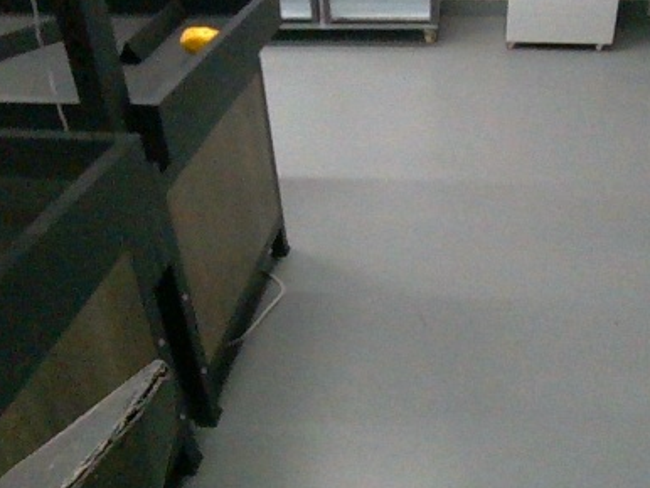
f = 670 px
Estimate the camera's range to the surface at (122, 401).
About 9 centimetres.

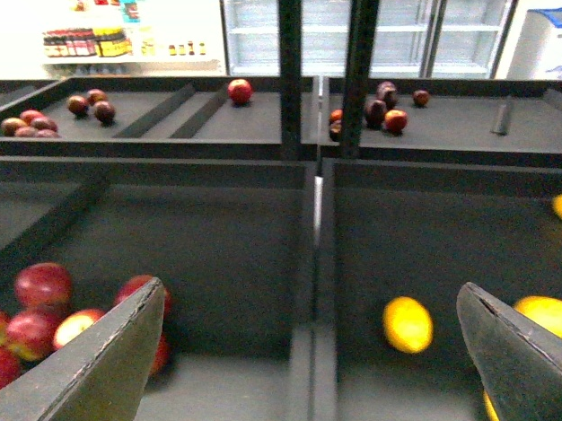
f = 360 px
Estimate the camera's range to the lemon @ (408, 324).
About 48 centimetres.

